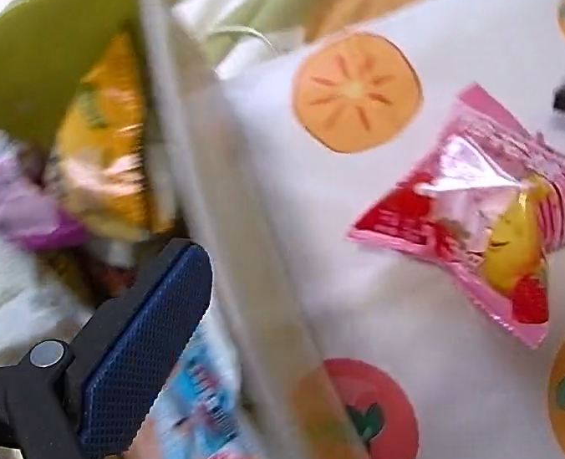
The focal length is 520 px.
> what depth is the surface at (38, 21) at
26.8 centimeters
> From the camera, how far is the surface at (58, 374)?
7.8 centimeters
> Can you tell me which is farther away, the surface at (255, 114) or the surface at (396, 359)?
The surface at (255, 114)
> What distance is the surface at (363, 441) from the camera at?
27.1 centimeters
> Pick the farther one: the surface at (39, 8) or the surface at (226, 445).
The surface at (39, 8)
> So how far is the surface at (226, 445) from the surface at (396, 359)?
11.4 centimeters
